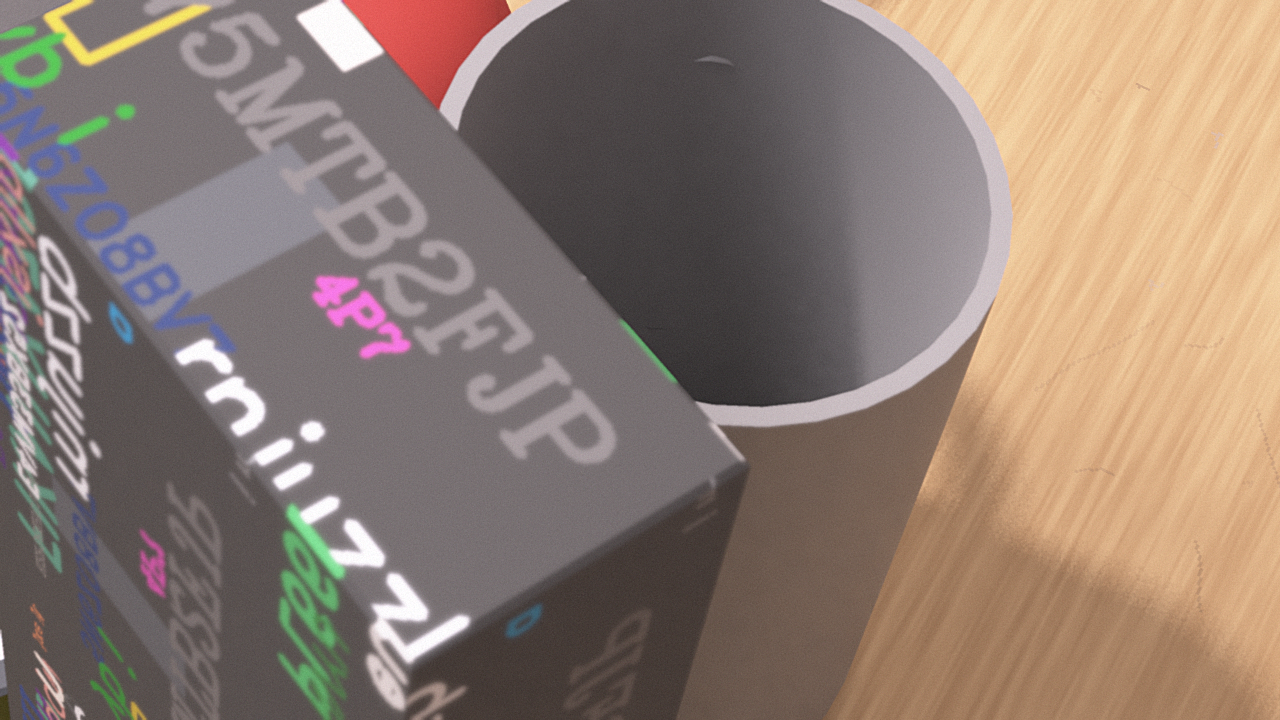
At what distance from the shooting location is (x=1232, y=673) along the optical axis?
0.49 meters

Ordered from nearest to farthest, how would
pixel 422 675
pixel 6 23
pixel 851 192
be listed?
pixel 422 675, pixel 851 192, pixel 6 23

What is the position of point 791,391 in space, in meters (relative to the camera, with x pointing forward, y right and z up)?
(0.484, 0.026, -0.005)

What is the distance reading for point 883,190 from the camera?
432 millimetres

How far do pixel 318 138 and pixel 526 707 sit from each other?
0.206 feet

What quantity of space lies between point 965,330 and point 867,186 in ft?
0.19

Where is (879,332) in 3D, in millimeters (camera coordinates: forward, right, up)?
(450, 38, 4)

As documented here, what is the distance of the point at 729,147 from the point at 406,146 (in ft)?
0.50

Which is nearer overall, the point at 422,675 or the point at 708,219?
the point at 422,675

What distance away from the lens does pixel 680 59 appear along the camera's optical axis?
42.8 cm

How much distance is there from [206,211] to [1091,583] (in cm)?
24.5

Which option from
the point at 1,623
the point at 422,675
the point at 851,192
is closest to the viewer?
the point at 422,675

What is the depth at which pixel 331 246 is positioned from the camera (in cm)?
29.0

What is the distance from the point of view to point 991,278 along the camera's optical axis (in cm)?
38.8

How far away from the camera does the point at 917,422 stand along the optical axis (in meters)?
0.39

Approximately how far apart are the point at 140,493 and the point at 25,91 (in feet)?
0.15

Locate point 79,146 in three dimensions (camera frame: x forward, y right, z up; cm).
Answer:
(29.3, -5.7, 2.2)

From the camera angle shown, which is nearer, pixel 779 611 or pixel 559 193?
pixel 779 611

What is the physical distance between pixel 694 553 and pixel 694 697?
0.476 ft

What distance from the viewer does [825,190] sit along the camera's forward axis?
44.2 cm

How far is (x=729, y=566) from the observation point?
40.0cm

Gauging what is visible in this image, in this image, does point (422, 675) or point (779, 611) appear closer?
point (422, 675)

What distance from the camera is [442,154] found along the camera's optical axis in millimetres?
298
